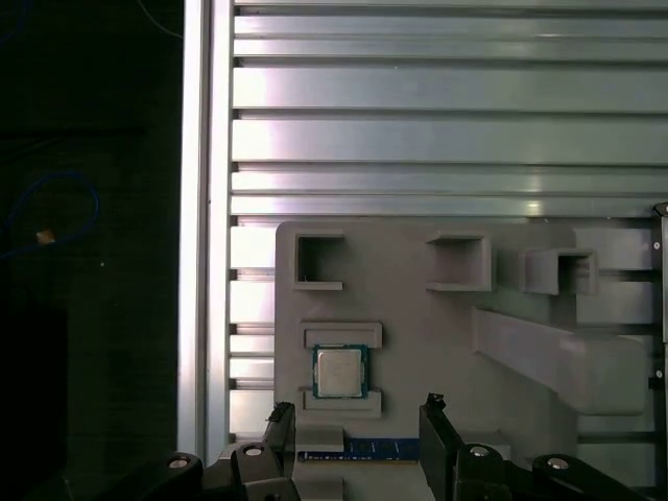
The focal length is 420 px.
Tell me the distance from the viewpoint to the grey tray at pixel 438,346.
11.7 in
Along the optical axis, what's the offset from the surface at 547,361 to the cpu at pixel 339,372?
3.3 in
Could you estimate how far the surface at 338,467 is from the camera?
11.6 in
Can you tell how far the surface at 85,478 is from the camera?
45.1 in
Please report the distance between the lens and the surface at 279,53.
12.2 in
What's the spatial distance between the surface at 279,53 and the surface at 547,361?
10.8 in
